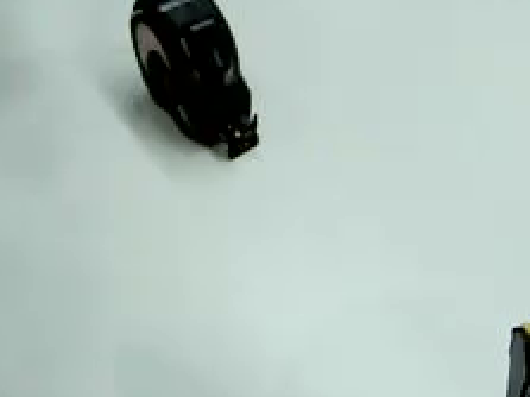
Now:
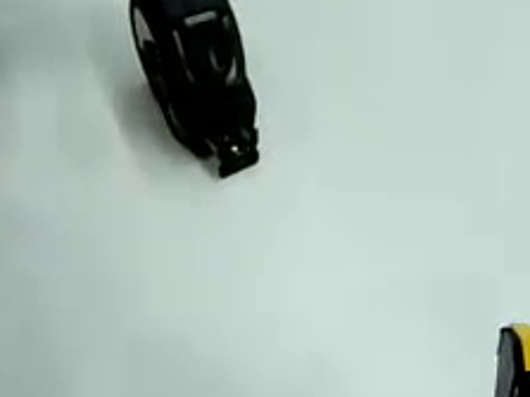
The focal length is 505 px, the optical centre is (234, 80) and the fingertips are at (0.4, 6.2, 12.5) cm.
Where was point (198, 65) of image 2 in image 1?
[204, 64]
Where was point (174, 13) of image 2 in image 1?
[180, 22]
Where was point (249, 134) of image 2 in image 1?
[249, 119]
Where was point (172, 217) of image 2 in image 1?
[193, 196]
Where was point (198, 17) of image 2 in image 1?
[201, 24]
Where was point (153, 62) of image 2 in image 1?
[159, 69]
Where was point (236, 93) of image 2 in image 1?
[234, 89]
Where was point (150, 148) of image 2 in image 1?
[161, 143]
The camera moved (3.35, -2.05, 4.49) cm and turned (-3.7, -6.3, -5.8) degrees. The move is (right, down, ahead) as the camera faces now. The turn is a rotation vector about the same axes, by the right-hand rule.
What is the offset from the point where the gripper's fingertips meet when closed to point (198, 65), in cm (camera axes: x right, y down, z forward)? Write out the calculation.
Match in image 1: (204, 64)
Lens distortion: small
With the camera's turn undone = (204, 64) rotated by (3.7, 6.3, 5.8) degrees = (263, 31)
Disparity in x = 263 - 198 = 65 px
Pixels from centre = 263 - 234 = 29 px
Depth = (focal length * move right - pixels from centre * move ahead) / disparity = (505 * 3.35 - 29 * 4.49) / 65 = (1691.75 - 130.21) / 65 = 1561.54 / 65 = 24.0 cm
Right of the camera = (x - centre x) * depth / focal length = (198 - 234) * 24.0 / 505 = -1.7 cm
Down from the camera = (y - centre y) * depth / focal length = (65 - 80) * 24.0 / 505 = -0.7 cm
Offset = (right, down, depth) - fingertips = (-1.7, -0.7, 24.0) - (0.4, 6.2, 12.5) = (-2.1, -6.9, 11.5) cm
Between the fingers? no
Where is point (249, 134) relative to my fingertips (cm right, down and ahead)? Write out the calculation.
Match in image 1: (249, 119)
Lens distortion: small
With the camera's turn undone = (249, 119) rotated by (3.7, 6.3, 5.8) degrees = (302, 91)
Disparity in x = 302 - 249 = 53 px
Pixels from centre = 302 - 234 = 68 px
Depth = (focal length * move right - pixels from centre * move ahead) / disparity = (505 * 3.35 - 68 * 4.49) / 53 = (1691.75 - 305.32) / 53 = 1386.43 / 53 = 26.2 cm
Right of the camera = (x - centre x) * depth / focal length = (249 - 234) * 26.2 / 505 = 0.8 cm
Down from the camera = (y - centre y) * depth / focal length = (134 - 80) * 26.2 / 505 = 2.8 cm
Offset = (right, down, depth) - fingertips = (0.8, 2.8, 26.2) - (0.4, 6.2, 12.5) = (0.4, -3.4, 13.7) cm
Between the fingers? no
